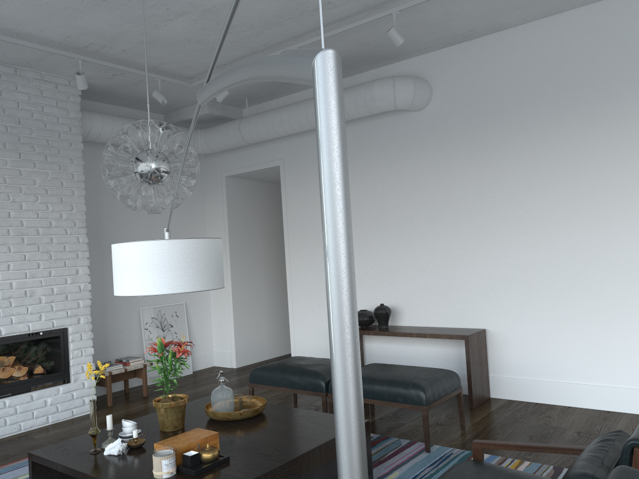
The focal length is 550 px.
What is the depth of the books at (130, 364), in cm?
589.7
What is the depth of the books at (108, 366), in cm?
567.3
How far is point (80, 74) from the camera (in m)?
4.62
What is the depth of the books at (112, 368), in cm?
566.8
